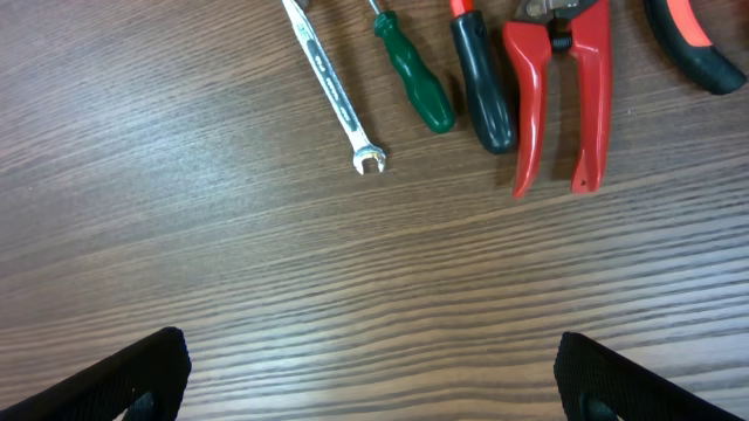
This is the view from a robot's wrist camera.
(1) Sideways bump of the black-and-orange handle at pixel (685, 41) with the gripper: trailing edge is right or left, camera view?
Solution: Left.
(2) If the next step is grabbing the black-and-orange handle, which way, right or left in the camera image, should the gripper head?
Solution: Right.
